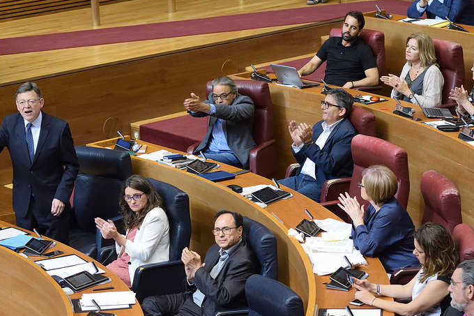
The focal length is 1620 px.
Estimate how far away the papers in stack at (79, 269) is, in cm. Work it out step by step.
Edge pixels: (47, 273), (98, 267)
Real size ≈ 23.5 cm
Size in pixels = sqrt((98 - 47)^2 + (273 - 267)^2) = 51 px
Depth = focal length * real size / size in pixels = 1620 * 23.5 / 51 = 746.5 cm
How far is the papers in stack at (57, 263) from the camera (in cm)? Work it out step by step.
Edge pixels: (39, 266), (82, 258)
Real size ≈ 20.3 cm
Size in pixels = sqrt((82 - 39)^2 + (266 - 258)^2) = 44 px
Depth = focal length * real size / size in pixels = 1620 * 20.3 / 44 = 747.4 cm
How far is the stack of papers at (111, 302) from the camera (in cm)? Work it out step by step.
Edge pixels: (79, 302), (136, 298)
Real size ≈ 23.8 cm
Size in pixels = sqrt((136 - 79)^2 + (302 - 298)^2) = 57 px
Depth = focal length * real size / size in pixels = 1620 * 23.8 / 57 = 676.4 cm
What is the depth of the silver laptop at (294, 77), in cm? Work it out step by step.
Edge pixels: (274, 74), (318, 83)
Real size ≈ 31.0 cm
Size in pixels = sqrt((318 - 274)^2 + (83 - 74)^2) = 45 px
Depth = focal length * real size / size in pixels = 1620 * 31.0 / 45 = 1116.0 cm
